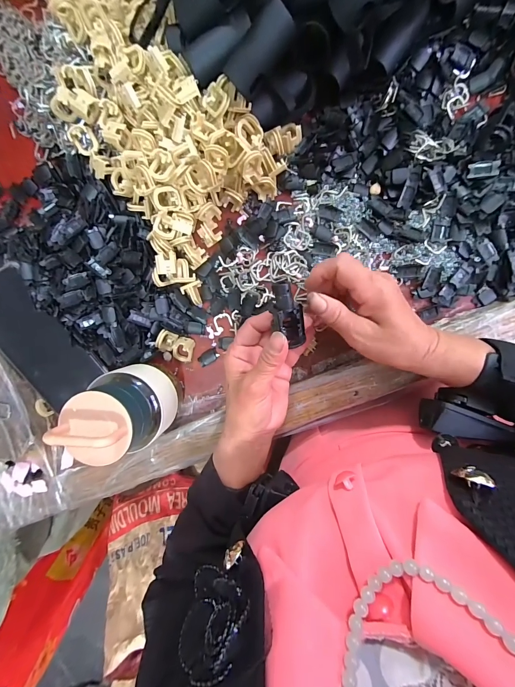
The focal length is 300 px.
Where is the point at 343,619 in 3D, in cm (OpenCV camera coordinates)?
(4.4, 14.1, 15.1)

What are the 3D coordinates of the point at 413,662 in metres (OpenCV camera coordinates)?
(0.075, 0.154, 0.143)

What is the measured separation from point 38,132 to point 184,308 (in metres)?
0.245

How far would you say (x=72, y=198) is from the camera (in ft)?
0.985

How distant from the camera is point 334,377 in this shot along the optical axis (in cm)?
30.7

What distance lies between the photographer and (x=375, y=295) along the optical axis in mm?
221

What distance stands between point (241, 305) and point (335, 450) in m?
0.179

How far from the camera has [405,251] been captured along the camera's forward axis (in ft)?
0.975

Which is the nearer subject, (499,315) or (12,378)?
(499,315)

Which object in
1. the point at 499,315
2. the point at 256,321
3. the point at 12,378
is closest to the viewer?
the point at 256,321

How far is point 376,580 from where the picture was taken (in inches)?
5.99

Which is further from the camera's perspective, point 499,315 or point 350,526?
point 499,315

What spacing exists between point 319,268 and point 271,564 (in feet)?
0.673

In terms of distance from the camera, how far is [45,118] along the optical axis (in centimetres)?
30.7

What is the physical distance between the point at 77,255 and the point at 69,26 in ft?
0.730

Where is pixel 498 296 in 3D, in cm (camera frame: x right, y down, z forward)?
(24.1, -4.7, 29.5)

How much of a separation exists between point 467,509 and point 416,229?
247mm

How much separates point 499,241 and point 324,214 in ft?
0.545

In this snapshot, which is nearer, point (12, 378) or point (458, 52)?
point (458, 52)

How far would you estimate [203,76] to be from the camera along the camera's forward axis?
0.257m

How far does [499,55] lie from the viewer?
0.905ft

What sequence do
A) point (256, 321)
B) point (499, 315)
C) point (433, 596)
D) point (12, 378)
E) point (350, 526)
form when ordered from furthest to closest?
point (12, 378), point (499, 315), point (256, 321), point (350, 526), point (433, 596)

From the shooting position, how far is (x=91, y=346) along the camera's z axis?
0.314 metres
